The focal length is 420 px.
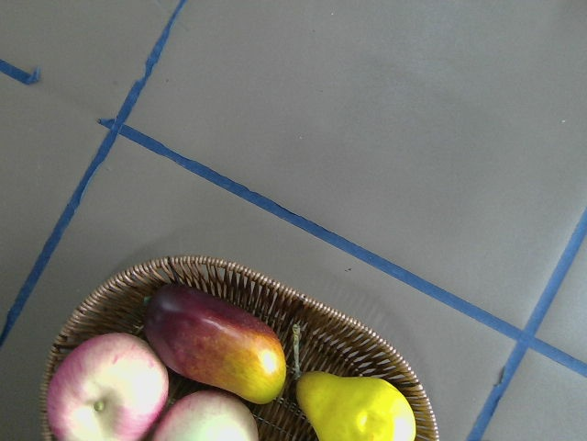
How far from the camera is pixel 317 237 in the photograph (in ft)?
1.207

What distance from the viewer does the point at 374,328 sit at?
1.187ft

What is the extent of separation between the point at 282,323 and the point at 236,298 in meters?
0.043

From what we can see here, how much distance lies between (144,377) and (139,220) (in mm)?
139

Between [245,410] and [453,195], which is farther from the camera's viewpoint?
[453,195]

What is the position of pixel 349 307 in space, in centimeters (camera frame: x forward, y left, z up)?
(36.4, -4.7, -7.6)

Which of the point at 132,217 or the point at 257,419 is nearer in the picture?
the point at 257,419

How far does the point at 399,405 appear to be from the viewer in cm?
29.2

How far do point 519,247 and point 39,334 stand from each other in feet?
1.390

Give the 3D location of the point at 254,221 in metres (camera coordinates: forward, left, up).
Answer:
(0.371, 0.035, -0.003)

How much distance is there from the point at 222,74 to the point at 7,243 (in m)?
0.245

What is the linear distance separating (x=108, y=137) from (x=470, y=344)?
36.3cm

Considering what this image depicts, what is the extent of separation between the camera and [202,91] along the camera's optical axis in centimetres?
37.9

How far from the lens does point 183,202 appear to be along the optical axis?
1.229 ft

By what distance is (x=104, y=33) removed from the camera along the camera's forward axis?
1.265 ft

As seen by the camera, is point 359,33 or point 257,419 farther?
point 359,33

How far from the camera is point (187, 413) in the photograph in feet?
0.975

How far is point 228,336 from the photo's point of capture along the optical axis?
30.5 cm

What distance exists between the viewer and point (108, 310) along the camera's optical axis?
0.342m

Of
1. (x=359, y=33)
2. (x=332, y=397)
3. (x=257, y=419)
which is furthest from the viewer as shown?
(x=359, y=33)

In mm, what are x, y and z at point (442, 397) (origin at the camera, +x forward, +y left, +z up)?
(357, -124, -150)

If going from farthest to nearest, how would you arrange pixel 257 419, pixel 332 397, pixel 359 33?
pixel 359 33, pixel 257 419, pixel 332 397

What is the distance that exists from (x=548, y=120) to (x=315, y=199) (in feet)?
0.696
